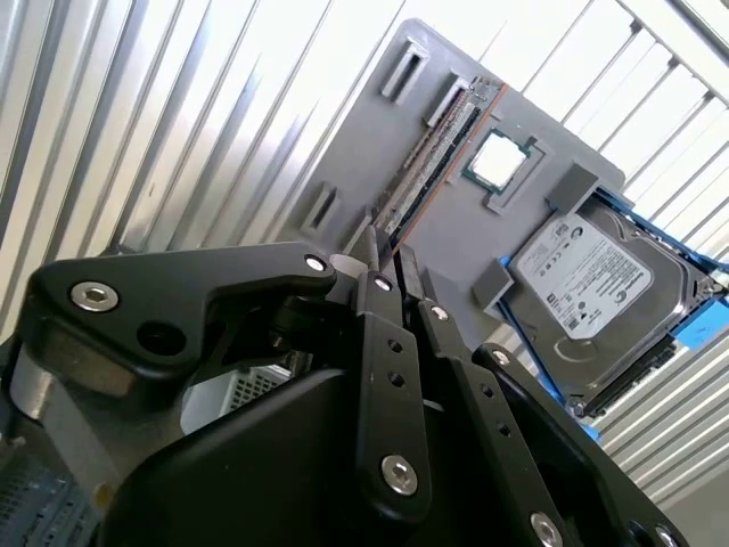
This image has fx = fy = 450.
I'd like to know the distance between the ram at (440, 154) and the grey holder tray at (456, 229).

22.0 centimetres

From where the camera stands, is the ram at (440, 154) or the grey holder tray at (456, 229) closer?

the ram

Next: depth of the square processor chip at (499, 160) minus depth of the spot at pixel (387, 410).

24.5 centimetres

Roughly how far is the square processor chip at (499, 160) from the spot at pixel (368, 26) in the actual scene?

12.6 centimetres

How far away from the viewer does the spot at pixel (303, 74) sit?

30.5 centimetres

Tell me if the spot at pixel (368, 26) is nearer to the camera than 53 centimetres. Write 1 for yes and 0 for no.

1

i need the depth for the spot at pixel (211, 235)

35.9 centimetres

